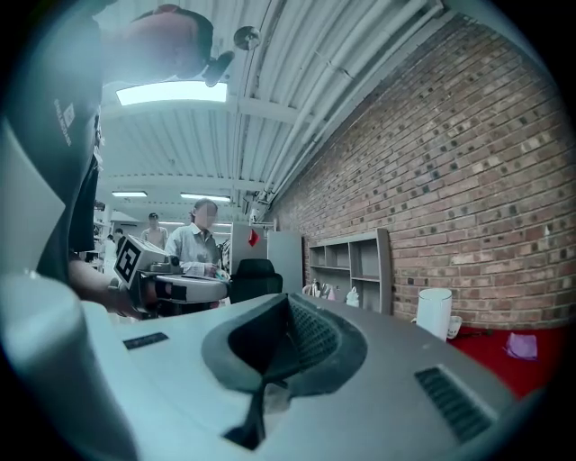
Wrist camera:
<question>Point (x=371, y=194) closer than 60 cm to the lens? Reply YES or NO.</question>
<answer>NO</answer>
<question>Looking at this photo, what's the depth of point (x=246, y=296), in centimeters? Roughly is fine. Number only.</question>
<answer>108</answer>
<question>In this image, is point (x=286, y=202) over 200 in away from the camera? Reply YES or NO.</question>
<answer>NO</answer>
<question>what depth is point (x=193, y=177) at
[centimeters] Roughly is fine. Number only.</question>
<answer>266</answer>
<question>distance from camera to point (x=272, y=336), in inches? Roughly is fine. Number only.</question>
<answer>3</answer>
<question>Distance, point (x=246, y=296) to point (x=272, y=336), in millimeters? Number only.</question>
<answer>1181</answer>
